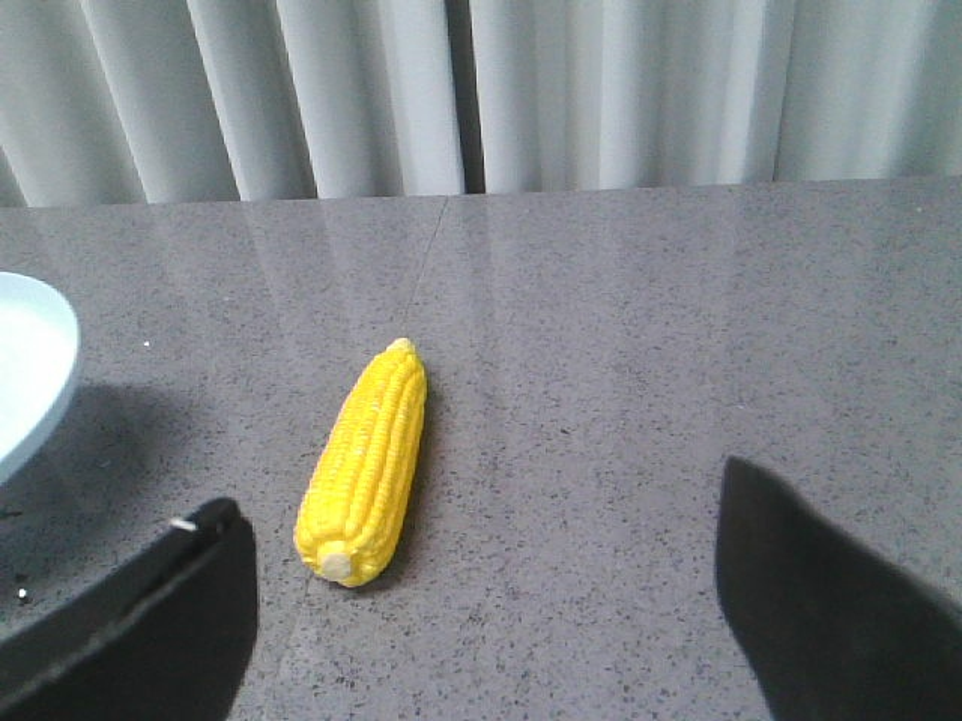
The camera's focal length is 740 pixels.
The lateral move that lines the hand up with the corn at pixel [366, 460] is 59 millimetres left.
From the viewpoint of this photo, the corn at pixel [366, 460] is 363 millimetres away.
